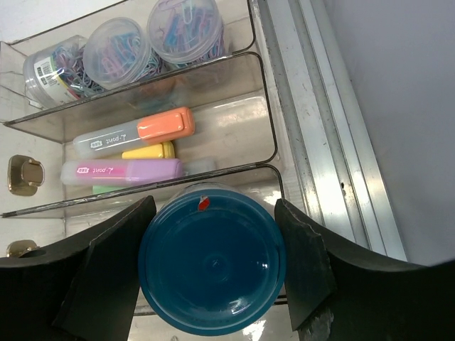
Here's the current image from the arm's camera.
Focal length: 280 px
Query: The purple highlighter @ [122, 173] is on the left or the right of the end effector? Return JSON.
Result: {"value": "left"}
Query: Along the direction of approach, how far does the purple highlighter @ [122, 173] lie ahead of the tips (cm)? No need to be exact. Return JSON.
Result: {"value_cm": 6}
